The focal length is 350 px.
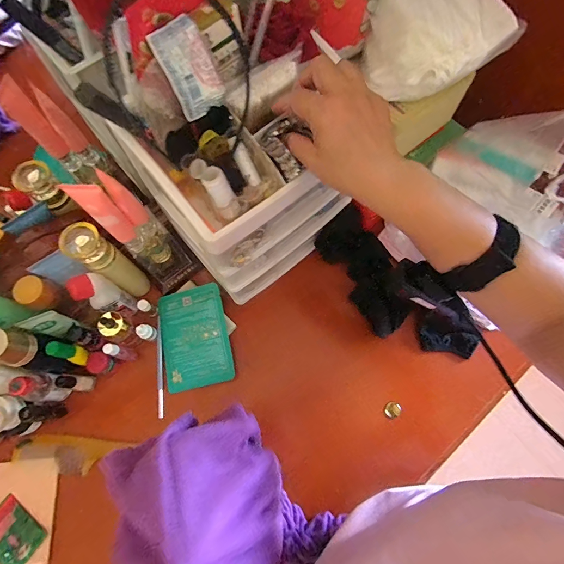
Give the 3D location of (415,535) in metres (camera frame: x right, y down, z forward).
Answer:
(0.090, 0.171, 0.233)

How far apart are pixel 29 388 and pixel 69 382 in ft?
0.145

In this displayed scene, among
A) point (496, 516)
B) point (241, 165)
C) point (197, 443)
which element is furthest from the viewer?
point (241, 165)

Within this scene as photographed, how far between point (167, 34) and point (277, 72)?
10.3cm

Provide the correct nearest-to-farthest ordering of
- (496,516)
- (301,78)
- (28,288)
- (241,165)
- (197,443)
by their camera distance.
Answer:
(496,516)
(197,443)
(301,78)
(241,165)
(28,288)

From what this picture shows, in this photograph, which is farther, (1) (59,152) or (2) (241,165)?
(1) (59,152)

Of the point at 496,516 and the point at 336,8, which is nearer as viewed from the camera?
the point at 496,516

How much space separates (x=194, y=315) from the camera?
1.692 ft

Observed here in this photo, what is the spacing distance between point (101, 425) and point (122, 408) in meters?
0.040

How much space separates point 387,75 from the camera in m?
0.381

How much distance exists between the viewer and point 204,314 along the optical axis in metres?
0.512

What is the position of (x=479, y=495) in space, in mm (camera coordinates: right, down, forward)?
(131, 142, 229)

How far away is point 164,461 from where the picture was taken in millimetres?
247

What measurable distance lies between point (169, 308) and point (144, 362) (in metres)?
0.087

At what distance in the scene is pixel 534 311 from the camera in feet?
0.973

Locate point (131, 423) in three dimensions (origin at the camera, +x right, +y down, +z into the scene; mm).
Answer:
(-215, 202, 493)

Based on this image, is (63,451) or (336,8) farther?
(63,451)

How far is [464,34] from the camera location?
1.167ft

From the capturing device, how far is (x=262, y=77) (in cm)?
32.7

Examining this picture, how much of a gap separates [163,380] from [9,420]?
0.187 meters

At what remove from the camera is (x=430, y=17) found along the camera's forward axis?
0.358m

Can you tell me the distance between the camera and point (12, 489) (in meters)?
0.457

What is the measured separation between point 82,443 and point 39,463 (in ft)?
0.175
